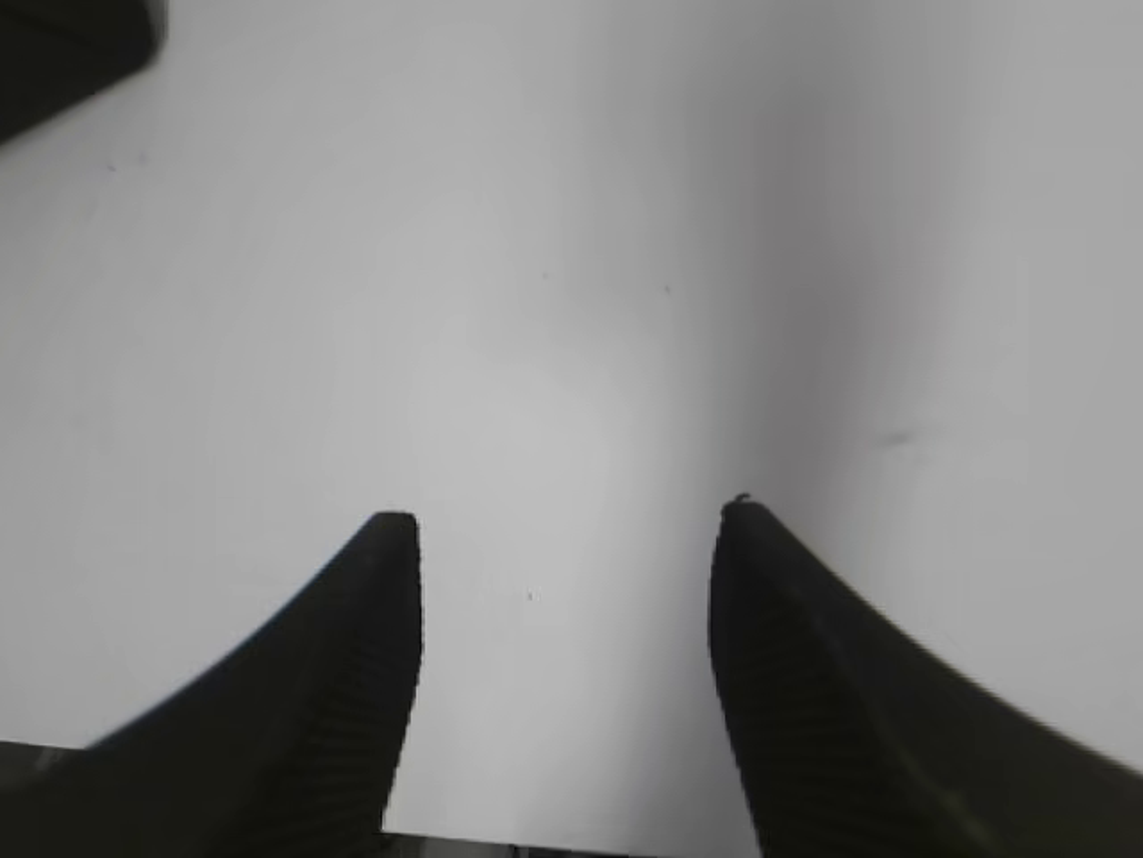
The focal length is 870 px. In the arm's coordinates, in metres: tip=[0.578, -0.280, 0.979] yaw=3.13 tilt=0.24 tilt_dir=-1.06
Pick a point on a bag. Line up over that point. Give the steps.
Bag: at (63, 43)
Going straight down, the gripper lands at: (624, 352)
Error right in the image ≈ -0.153 m
Error up in the image ≈ 0.092 m
Image right, in the arm's axes = (cos(yaw), sin(yaw)) = (cos(3.13), sin(3.13)) = (-1.000, 0.012)
Image up, in the arm's axes = (-sin(yaw), cos(yaw)) = (-0.012, -1.000)
Move = error right · image right + error up · image up = -0.153 · (-1.000, 0.012) + 0.092 · (-0.012, -1.000) = (0.152, -0.094) m
Goal = tip + move = (0.578, -0.280) + (0.152, -0.094) = (0.730, -0.374) m
Length of the move = √(0.152² + (-0.094)²) = 0.179 m
Lined up already (within 0.02 m)? 0.179 ≥ 0.02, so no
